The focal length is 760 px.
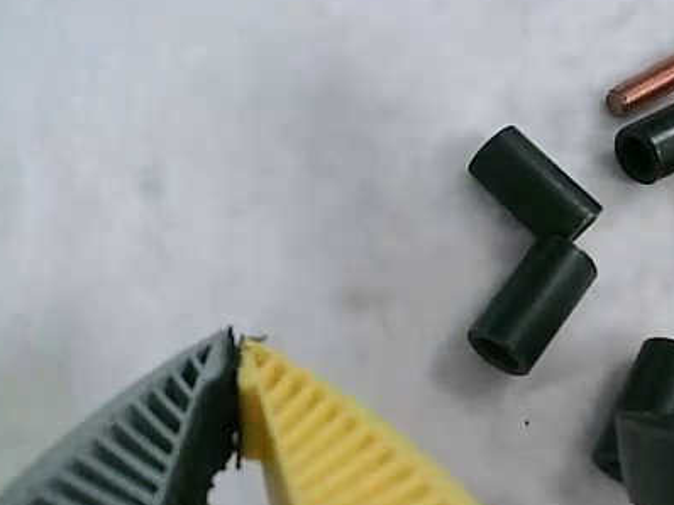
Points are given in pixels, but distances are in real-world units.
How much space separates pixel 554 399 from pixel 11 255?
0.150 m

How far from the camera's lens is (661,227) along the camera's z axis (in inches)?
8.53

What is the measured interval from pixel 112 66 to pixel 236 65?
39 millimetres

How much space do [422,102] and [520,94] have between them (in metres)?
0.030

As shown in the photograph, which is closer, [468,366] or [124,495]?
[124,495]

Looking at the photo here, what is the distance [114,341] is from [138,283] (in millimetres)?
17

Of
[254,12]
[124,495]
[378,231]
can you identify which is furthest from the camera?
[254,12]

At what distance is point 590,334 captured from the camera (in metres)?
0.205

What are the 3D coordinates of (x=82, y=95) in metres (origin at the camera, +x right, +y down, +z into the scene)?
(-0.078, -0.048, 0.229)

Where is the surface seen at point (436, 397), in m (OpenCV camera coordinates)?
(0.025, 0.037, 0.196)

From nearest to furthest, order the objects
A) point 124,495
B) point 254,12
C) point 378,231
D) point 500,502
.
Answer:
point 124,495, point 500,502, point 378,231, point 254,12

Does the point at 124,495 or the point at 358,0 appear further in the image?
the point at 358,0

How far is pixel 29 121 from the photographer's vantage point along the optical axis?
0.225m

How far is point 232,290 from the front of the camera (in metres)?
0.205

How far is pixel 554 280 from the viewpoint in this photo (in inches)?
7.72

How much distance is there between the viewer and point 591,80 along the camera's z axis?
0.235 metres

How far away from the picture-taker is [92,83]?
23.0 cm

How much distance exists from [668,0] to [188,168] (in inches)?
6.29

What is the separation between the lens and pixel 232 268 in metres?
0.208

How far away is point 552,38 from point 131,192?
0.451 feet

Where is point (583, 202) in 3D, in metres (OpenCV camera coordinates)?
(0.064, -0.013, 0.203)

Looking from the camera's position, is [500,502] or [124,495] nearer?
[124,495]

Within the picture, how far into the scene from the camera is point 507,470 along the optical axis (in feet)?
0.624
